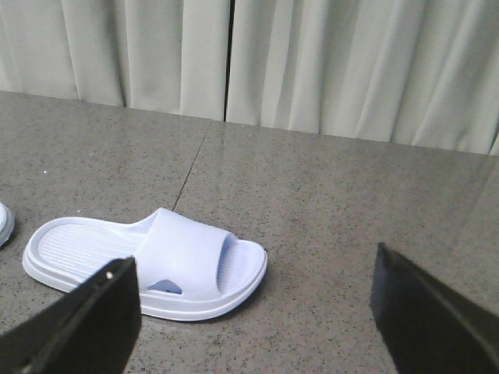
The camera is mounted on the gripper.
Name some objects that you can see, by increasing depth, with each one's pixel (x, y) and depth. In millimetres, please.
1. white slipper: [188, 269]; 357 mm
2. white curtain: [420, 72]; 691 mm

